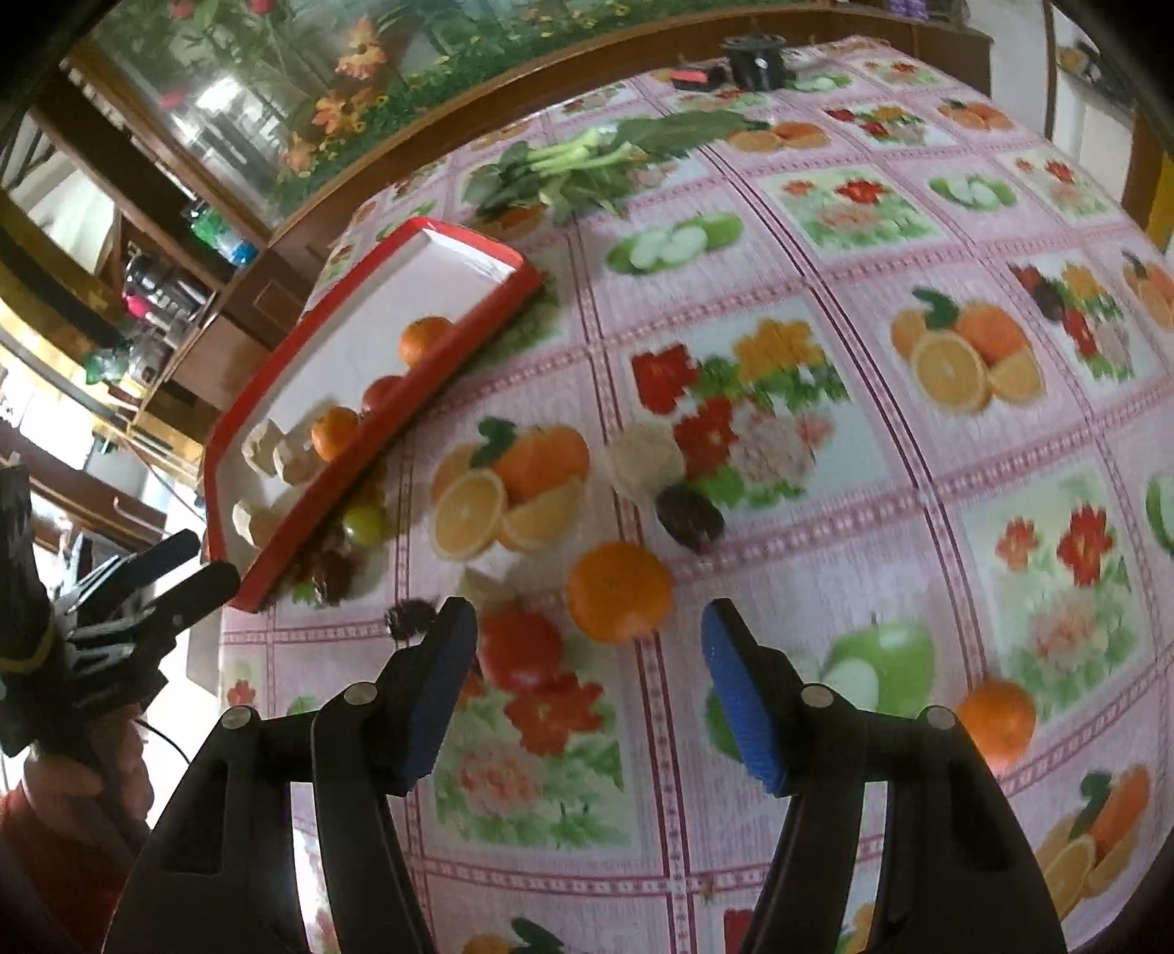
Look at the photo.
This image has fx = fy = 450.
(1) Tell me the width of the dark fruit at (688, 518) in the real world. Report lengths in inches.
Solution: Somewhere near 0.8 in.
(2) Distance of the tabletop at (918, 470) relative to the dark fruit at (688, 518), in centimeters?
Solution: They're about 9.6 cm apart.
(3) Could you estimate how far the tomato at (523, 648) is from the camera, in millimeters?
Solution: Approximately 151 mm.
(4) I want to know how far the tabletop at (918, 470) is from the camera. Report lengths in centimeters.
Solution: The camera is 14.1 cm from the tabletop at (918, 470).
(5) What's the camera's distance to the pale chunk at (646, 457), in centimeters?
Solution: 16.4 cm.
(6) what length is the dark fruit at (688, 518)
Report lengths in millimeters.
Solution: I'd say 28 mm.
